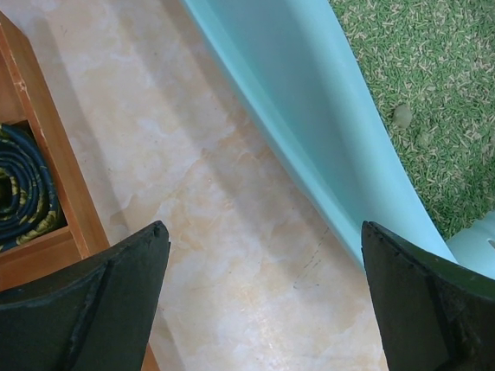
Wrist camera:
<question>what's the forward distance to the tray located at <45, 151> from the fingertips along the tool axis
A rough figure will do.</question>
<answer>Depth-wise, along the approach, the tray located at <45, 151> lies in front of the fingers by 9 centimeters.</answer>
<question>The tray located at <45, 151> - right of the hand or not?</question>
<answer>No</answer>
